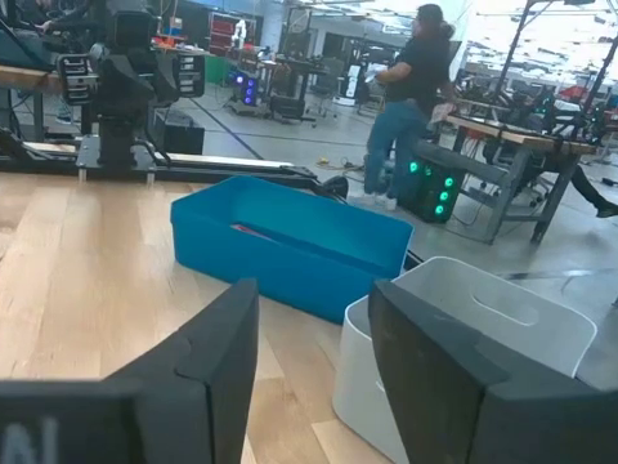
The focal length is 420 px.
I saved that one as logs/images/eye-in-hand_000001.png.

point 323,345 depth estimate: 39.0 centimeters
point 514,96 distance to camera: 363.8 centimeters
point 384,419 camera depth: 28.8 centimeters
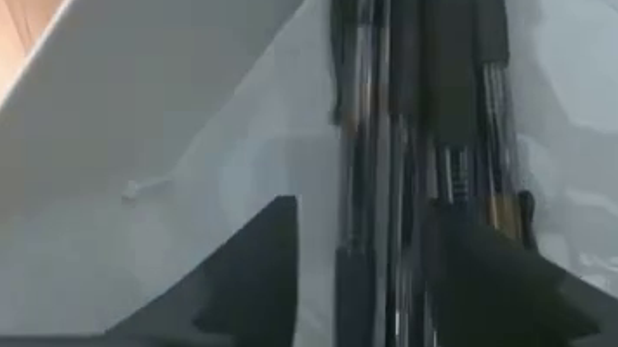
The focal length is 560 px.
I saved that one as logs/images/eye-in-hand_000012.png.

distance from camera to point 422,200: 14.7 centimeters
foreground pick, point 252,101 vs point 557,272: point 557,272
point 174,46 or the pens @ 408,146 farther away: the pens @ 408,146
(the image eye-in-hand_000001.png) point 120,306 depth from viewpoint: 37.3 centimeters
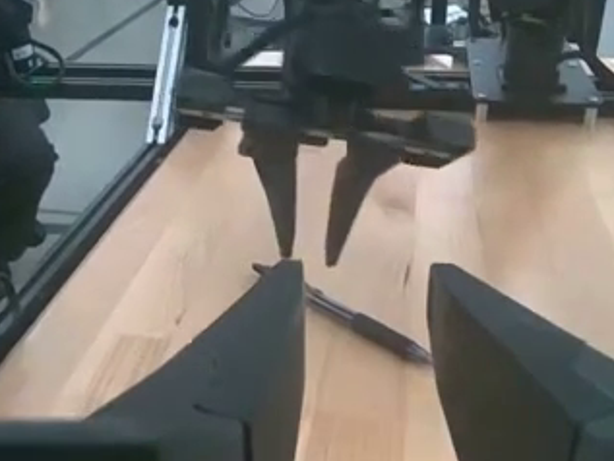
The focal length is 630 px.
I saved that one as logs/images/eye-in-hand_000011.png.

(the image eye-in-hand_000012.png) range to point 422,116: 14.8 centimeters
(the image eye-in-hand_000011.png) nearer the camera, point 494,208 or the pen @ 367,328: the pen @ 367,328
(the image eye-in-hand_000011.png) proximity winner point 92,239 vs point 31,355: point 31,355
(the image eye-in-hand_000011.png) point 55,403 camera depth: 34.5 centimeters
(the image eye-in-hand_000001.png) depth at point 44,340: 31.0 centimeters
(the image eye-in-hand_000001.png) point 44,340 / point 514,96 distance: 402.8 centimeters
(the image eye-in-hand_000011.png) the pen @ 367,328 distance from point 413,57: 16.0 centimeters
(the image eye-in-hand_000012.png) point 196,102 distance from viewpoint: 15.4 centimeters
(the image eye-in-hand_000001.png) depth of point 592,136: 363.0 centimeters
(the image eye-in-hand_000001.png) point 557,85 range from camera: 378.5 centimeters
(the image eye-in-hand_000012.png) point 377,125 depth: 15.0 centimeters
